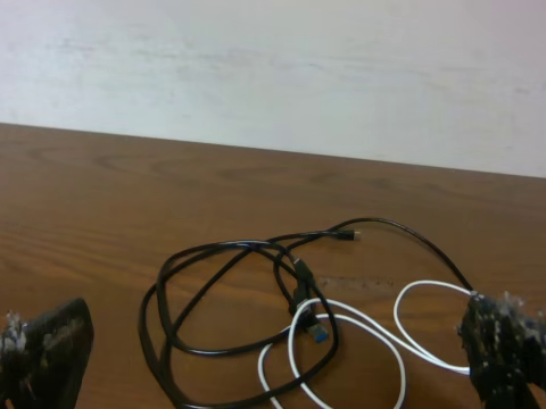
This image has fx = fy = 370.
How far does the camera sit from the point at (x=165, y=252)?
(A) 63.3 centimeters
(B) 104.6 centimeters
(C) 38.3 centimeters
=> C
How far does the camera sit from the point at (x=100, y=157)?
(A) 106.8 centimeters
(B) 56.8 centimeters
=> B
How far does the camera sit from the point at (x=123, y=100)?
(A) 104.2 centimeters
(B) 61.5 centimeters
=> B
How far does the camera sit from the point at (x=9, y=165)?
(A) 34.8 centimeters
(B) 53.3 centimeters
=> B
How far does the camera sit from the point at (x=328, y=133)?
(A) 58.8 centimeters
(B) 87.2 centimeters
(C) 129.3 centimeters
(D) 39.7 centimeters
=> A
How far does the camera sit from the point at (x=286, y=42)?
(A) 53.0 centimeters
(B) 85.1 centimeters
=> A
